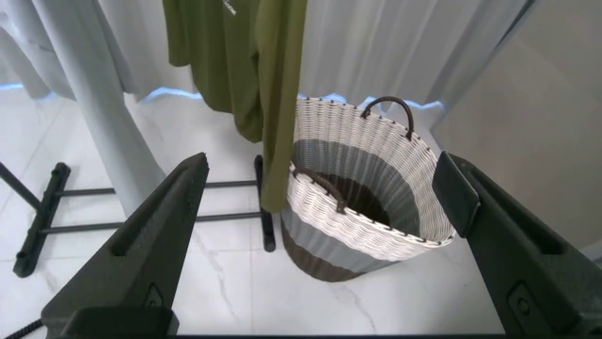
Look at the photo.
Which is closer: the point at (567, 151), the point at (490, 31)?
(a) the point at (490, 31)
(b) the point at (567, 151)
(b) the point at (567, 151)
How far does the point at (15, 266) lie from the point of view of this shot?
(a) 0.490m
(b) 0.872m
(b) 0.872m
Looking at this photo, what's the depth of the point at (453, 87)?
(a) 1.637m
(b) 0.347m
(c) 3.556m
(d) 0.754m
(a) 1.637m
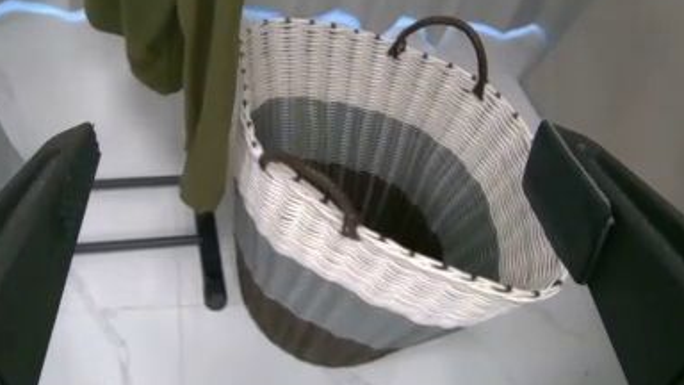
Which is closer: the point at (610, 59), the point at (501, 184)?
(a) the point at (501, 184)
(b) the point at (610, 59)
(a) the point at (501, 184)
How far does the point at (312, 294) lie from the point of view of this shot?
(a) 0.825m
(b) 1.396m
(a) 0.825m
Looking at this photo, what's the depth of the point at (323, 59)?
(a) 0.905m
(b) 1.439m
(a) 0.905m
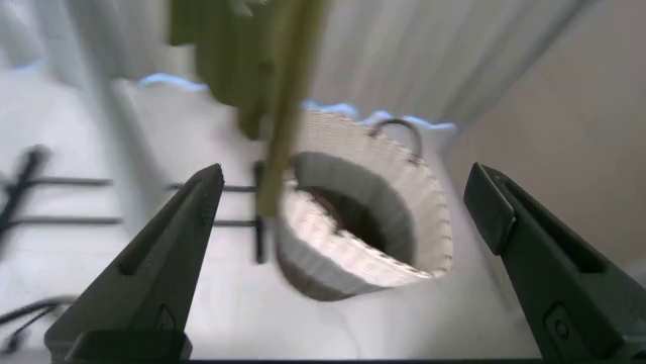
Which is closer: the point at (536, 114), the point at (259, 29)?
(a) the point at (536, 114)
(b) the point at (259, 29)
(b) the point at (259, 29)
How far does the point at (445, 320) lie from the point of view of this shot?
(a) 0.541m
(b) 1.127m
(b) 1.127m
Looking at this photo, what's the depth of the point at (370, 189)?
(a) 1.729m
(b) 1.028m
(b) 1.028m
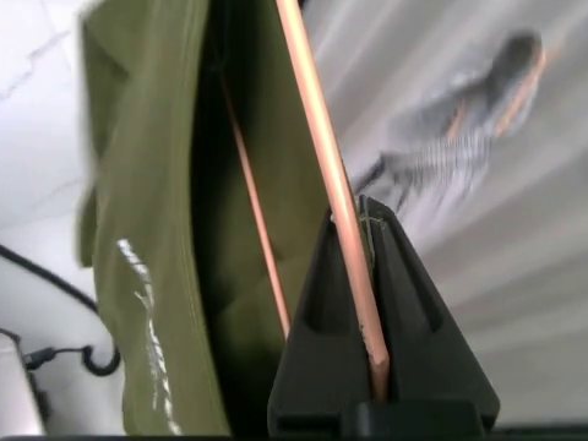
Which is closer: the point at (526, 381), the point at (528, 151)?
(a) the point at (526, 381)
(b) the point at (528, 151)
(b) the point at (528, 151)
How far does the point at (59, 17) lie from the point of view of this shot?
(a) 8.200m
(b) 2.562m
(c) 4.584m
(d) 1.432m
(d) 1.432m
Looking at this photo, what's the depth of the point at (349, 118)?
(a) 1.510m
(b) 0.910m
(a) 1.510m
